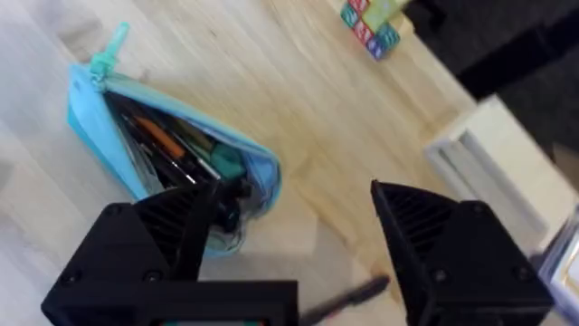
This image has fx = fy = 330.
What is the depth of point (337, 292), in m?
0.376
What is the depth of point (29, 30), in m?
0.358
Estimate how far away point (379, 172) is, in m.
0.429
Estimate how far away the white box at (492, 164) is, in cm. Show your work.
Real span ≈ 18.2 cm
Edge pixels: (458, 123), (552, 236)
Span in pixels = √((552 − 458)² + (236 − 123)²) = 147 px
Depth = focal length × real span ÷ span in pixels = 330 × 18.2 ÷ 147 = 40.9 cm
